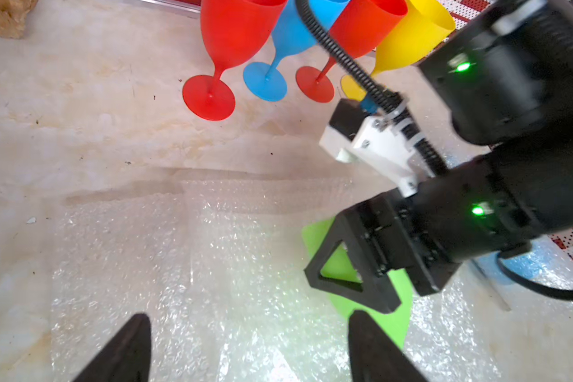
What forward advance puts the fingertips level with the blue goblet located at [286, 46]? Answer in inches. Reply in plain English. In the pointing direction, the distance still to close between the jaws and the blue goblet located at [286, 46] is 14.2 in.
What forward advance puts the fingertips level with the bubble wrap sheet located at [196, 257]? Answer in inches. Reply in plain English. In the pointing direction, the distance still to close between the jaws and the bubble wrap sheet located at [196, 257] is 6.8 in.
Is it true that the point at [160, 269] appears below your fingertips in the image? No.
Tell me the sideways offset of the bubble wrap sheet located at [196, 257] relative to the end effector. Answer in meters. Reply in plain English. To line the gripper up with the bubble wrap sheet located at [196, 257], it needs to move 0.053 m left.
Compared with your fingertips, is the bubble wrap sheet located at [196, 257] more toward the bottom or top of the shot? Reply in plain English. The bubble wrap sheet located at [196, 257] is nearer the top of the shot than the fingertips.
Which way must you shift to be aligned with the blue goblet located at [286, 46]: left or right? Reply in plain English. Aligning the TCP with the blue goblet located at [286, 46] requires a shift to the right.
